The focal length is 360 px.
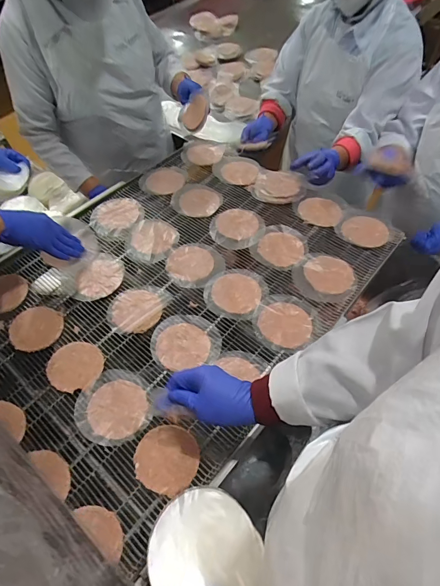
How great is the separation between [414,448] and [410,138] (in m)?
1.016

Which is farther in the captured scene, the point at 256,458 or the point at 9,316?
the point at 256,458

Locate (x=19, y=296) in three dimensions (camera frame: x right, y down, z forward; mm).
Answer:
(-386, 7, 702)

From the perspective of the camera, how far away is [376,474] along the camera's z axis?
171 mm

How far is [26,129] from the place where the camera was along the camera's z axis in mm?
1067

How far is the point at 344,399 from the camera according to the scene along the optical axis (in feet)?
1.306

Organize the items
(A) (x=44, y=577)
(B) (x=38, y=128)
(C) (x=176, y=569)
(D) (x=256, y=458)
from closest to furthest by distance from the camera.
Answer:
(A) (x=44, y=577) < (C) (x=176, y=569) < (D) (x=256, y=458) < (B) (x=38, y=128)

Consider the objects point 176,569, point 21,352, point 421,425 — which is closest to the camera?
point 421,425

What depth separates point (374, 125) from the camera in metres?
0.984

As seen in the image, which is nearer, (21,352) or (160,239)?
(21,352)

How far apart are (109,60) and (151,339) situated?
0.827 meters

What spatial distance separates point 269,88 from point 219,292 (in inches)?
34.43

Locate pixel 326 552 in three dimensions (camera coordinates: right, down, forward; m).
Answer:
(0.060, 0.146, 0.205)

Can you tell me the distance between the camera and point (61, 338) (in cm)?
66.2

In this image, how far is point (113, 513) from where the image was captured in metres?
0.497

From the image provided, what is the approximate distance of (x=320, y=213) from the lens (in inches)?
32.32

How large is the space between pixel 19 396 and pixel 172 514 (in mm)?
337

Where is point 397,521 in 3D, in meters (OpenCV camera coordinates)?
(0.068, 0.088, 0.140)

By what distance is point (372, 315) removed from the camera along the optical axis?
410 millimetres

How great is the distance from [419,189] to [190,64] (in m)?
1.370

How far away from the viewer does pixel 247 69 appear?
166.4 cm

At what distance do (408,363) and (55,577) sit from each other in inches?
14.13

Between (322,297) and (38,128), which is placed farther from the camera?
(38,128)
